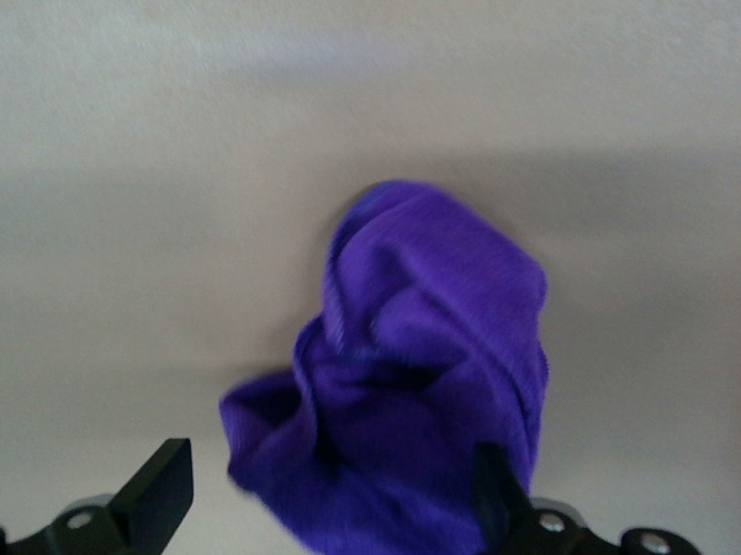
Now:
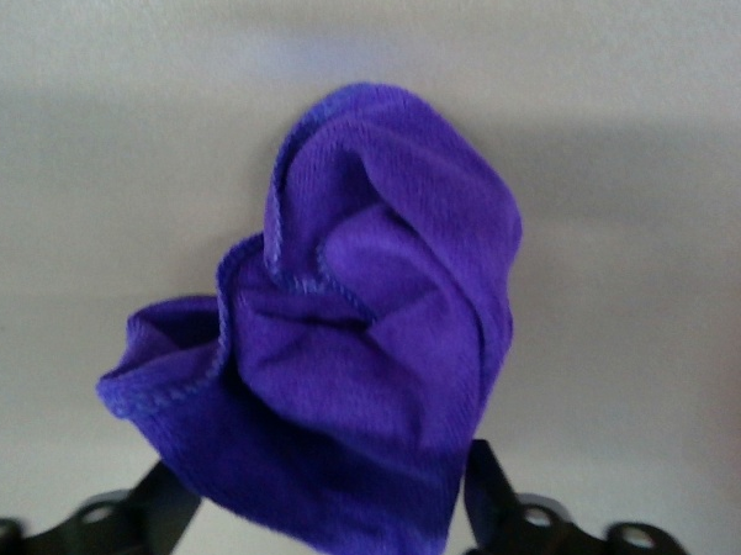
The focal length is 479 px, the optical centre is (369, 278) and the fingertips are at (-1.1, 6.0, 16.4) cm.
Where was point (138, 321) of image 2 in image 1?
[232, 403]
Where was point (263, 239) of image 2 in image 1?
[324, 319]
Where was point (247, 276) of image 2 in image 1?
[315, 353]
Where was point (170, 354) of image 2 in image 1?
[273, 433]
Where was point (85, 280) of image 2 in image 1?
[172, 356]
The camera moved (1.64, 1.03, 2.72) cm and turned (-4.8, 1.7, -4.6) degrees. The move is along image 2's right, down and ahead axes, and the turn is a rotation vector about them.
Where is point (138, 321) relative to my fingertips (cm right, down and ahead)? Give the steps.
Same point in image 1: (232, 403)
Lens distortion: small
Corrected for the turn = (232, 403) rotated by (4.8, -1.7, 4.6) degrees = (211, 350)
Disparity in x = 211 − 138 = 73 px
Pixels from centre = 211 − 369 = -158 px
Depth = (focal length × move right − pixels from centre × move ahead) ÷ disparity = (479 × 1.64 − (-158) × 2.72) ÷ 73 = (785.56 − (-429.76)) ÷ 73 = 1215.32 ÷ 73 = 16.6 cm
Right of the camera = (x − centre x) × depth ÷ focal length = (138 − 369) × 16.6 ÷ 479 = -8.0 cm
Down from the camera = (y − centre y) × depth ÷ focal length = (321 − 278) × 16.6 ÷ 479 = 1.5 cm
Offset = (right, down, depth) − fingertips = (-8.0, 1.5, 16.6) − (-1.1, 6.0, 16.4) = (-6.9, -4.5, 0.2) cm
Between the fingers? no
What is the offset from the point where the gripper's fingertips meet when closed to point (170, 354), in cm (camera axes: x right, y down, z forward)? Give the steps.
Same point in image 1: (273, 433)
Lens distortion: small
Corrected for the turn = (273, 433) rotated by (4.8, -1.7, 4.6) degrees = (250, 382)
Disparity in x = 250 − 170 = 80 px
Pixels from centre = 250 − 369 = -119 px
Depth = (focal length × move right − pixels from centre × move ahead) ÷ disparity = (479 × 1.64 − (-119) × 2.72) ÷ 80 = (785.56 − (-323.68)) ÷ 80 = 1109.24 ÷ 80 = 13.9 cm
Right of the camera = (x − centre x) × depth ÷ focal length = (170 − 369) × 13.9 ÷ 479 = -5.8 cm
Down from the camera = (y − centre y) × depth ÷ focal length = (354 − 278) × 13.9 ÷ 479 = 2.2 cm
Offset = (right, down, depth) − fingertips = (-5.8, 2.2, 13.9) − (-1.1, 6.0, 16.4) = (-4.7, -3.8, -2.5) cm
Between the fingers? no
